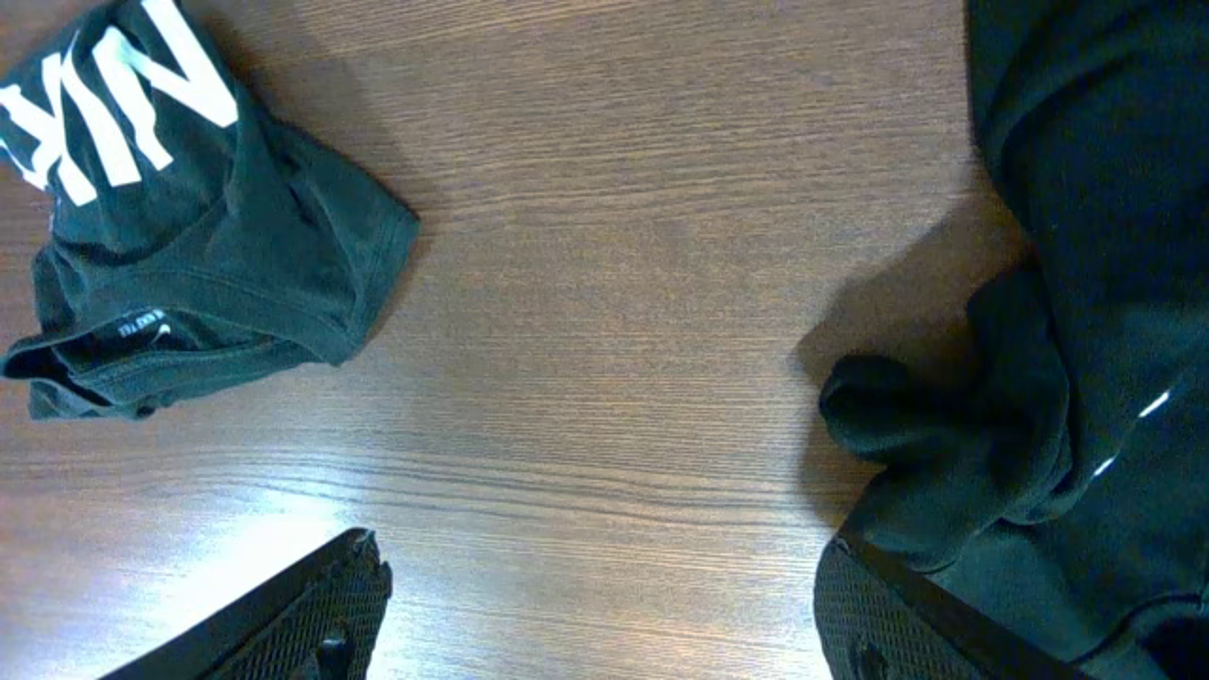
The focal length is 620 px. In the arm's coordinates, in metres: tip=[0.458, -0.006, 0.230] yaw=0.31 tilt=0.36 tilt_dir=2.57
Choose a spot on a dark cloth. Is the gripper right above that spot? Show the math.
Dark cloth: at (220, 261)
Where the gripper would land: (707, 339)
Error right in the picture ≈ -0.252 m
Error up in the picture ≈ 0.039 m
Picture right, in the arm's axes = (cos(yaw), sin(yaw)) = (cos(0.31), sin(0.31)) = (0.952, 0.305)
Picture up, in the arm's axes = (-sin(yaw), cos(yaw)) = (-0.305, 0.952)
Move = error right · picture right + error up · picture up = -0.252 · (0.952, 0.305) + 0.039 · (-0.305, 0.952) = (-0.252, -0.040) m
New position = tip + move = (0.458, -0.006) + (-0.252, -0.040) = (0.206, -0.046) m
Distance to move = √((-0.252)² + (-0.040)²) = 0.255 m
Lined up (within 0.02 m)? 0.255 ≥ 0.02, so no
